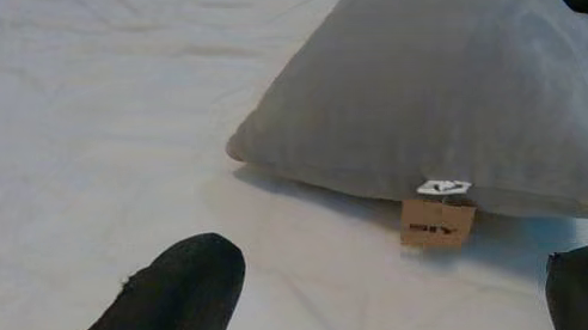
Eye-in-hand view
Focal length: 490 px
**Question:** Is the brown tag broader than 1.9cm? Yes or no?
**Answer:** Yes

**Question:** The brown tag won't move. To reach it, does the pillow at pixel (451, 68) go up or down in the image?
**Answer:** down

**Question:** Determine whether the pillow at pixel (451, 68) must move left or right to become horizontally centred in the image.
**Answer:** left

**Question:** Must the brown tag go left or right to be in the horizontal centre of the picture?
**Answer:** left

